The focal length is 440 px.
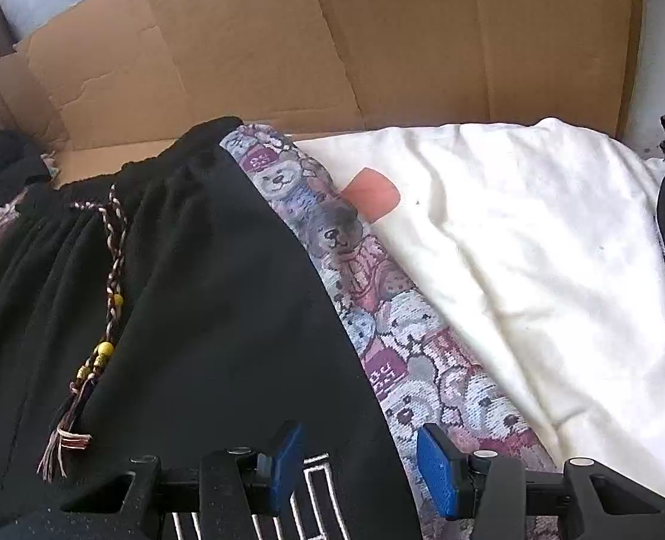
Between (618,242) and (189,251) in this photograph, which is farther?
(189,251)

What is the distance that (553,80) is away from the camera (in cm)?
28.6

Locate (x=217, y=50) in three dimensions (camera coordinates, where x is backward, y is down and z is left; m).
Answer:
(-0.391, -0.219, 0.115)

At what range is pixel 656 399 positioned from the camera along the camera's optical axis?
0.533 feet

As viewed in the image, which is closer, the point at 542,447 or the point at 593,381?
the point at 542,447

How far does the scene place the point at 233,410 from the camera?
0.214 metres

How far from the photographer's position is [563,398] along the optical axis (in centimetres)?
18.4

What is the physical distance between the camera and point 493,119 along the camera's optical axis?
0.340 m

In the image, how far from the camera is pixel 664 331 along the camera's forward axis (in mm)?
179

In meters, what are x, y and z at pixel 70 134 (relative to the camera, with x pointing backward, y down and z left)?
(-0.593, -0.227, 0.415)

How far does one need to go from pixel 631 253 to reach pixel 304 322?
19.4 centimetres

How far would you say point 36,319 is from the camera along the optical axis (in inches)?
11.35

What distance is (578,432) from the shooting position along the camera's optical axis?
0.560ft

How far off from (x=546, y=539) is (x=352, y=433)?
10.0 cm

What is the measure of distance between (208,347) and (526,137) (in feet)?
0.831

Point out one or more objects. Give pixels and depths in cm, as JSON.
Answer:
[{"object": "sheet", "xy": [552, 281], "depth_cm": 22.6}]

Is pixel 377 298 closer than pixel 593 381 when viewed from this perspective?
No

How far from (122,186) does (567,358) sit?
0.369 metres
